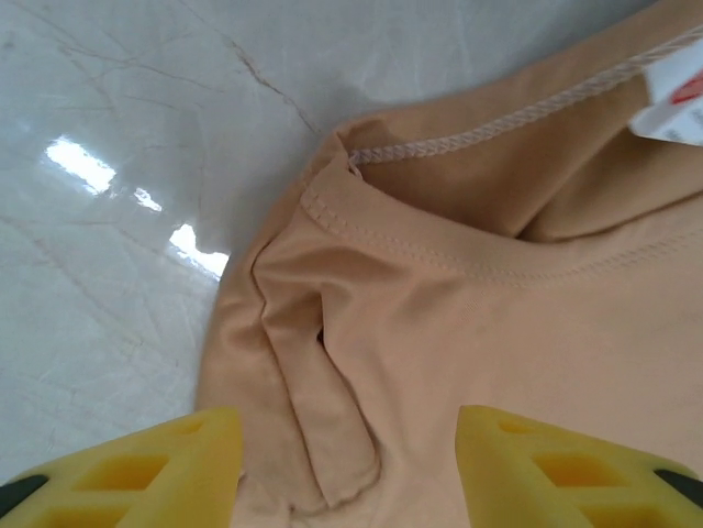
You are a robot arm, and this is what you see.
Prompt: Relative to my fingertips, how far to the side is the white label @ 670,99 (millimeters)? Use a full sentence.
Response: In the left-right direction, the white label @ 670,99 is displaced from the claw by 76 millimeters right.

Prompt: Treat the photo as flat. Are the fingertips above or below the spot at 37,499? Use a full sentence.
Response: In the photo, the fingertips are above the spot at 37,499.

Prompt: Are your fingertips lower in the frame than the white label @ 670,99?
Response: Yes.

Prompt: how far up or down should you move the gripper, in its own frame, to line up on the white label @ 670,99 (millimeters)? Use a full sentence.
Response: The up/down move of the end effector in its own frame that lines it up with the white label @ 670,99 is 63 millimeters up.

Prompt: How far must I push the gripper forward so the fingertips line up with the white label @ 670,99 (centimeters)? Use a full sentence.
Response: In the pointing direction, the distance still to close between the jaws and the white label @ 670,99 is 3.9 centimeters.

